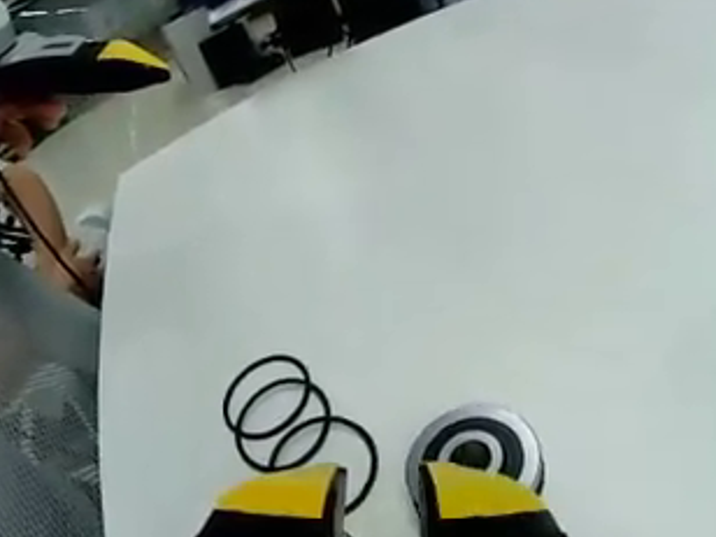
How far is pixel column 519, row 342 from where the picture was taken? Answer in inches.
7.2in

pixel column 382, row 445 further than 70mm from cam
Yes

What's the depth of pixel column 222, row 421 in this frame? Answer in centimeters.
20.6cm

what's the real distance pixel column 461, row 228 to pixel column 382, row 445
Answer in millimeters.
121mm

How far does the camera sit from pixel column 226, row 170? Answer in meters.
0.417m

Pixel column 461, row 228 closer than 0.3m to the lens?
Yes

